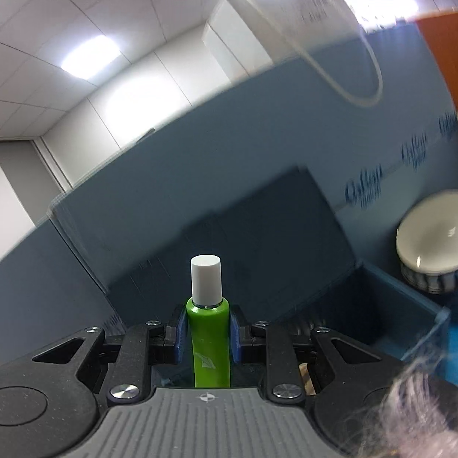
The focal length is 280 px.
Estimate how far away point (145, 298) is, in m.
0.22
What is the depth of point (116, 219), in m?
0.22
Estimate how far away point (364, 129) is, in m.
0.21
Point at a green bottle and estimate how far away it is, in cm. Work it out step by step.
Position in the image: (210, 344)
Edges: (188, 322), (229, 321)
Apparent size = √((229 − 188)² + (322 − 321)²) = 41 px
Real size ≈ 1.8 cm
Distance from the camera = focal length × real size / apparent size = 280 × 1.8 / 41 = 12.3 cm
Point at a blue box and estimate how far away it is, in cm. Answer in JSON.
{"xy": [407, 296], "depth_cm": 15.6}
